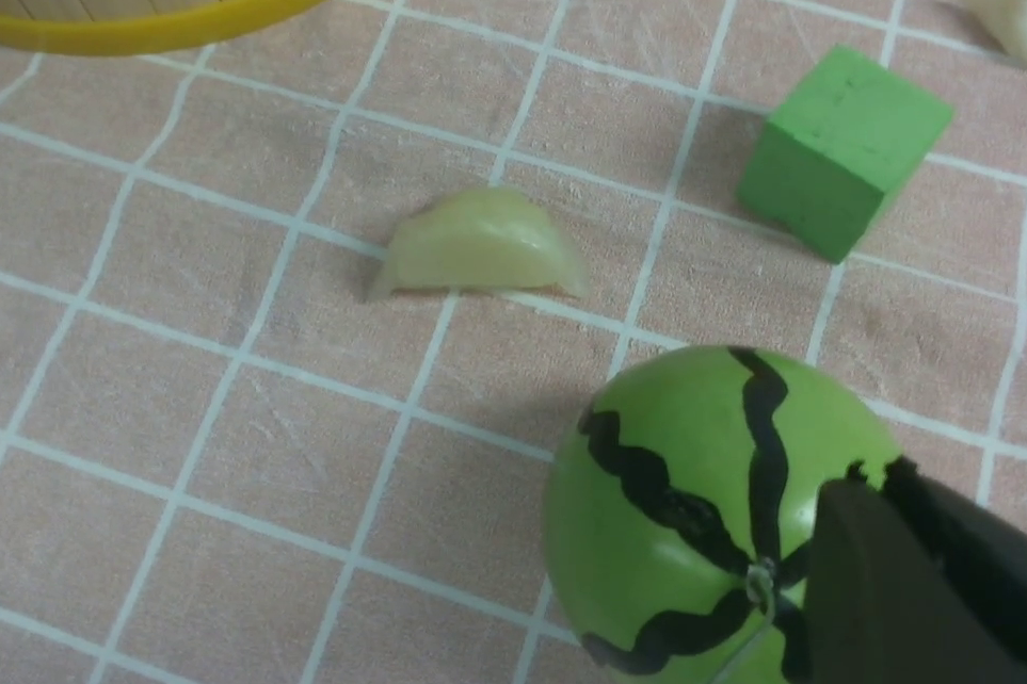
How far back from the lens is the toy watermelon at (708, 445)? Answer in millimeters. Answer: ~177 millimeters
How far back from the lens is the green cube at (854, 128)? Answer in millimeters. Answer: ~241 millimeters
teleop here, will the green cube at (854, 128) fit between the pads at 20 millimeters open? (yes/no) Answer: No
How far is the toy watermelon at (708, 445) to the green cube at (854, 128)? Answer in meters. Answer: ~0.108 meters
